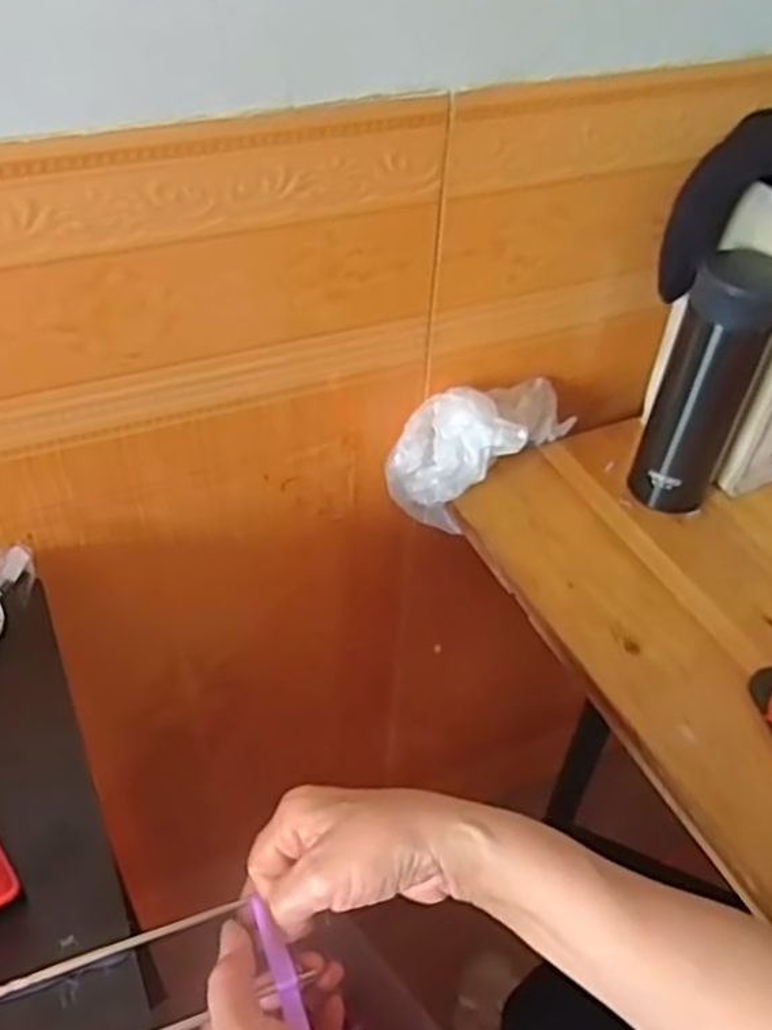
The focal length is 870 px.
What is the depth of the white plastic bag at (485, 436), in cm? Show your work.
Edge pixels: (401, 510), (546, 378)
Physical size ~ 16.2 cm
Apparent size = sqrt((546 - 401)**2 + (510 - 378)**2) = 196 px
Distance = focal length * physical size / apparent size = 870 * 16.2 / 196 = 71.9 cm
